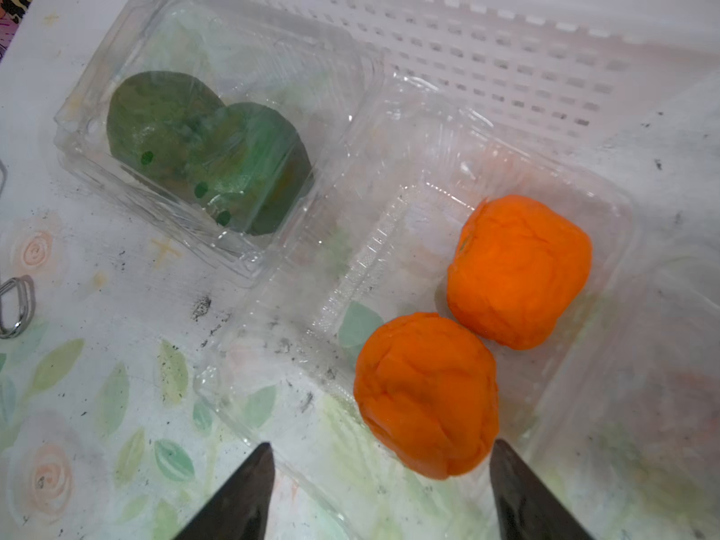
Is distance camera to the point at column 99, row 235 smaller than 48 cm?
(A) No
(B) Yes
B
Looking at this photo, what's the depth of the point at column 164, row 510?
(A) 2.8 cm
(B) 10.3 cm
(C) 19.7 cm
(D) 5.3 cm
C
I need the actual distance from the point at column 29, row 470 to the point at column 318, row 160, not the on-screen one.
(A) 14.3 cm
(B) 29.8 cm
B
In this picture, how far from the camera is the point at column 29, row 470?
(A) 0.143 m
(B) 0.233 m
B
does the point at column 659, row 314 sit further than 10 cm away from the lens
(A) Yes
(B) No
A
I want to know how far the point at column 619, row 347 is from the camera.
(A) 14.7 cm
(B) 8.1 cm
A
